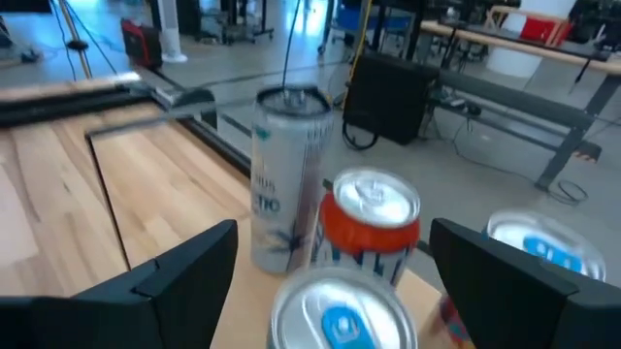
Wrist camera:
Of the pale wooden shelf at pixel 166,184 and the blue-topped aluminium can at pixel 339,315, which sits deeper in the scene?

the pale wooden shelf

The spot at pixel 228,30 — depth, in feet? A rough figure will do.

approx. 14 ft

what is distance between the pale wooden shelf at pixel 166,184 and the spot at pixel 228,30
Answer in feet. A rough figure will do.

approx. 14 ft

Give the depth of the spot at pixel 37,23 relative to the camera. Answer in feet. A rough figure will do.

approx. 13 ft

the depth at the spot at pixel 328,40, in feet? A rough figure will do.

approx. 16 ft

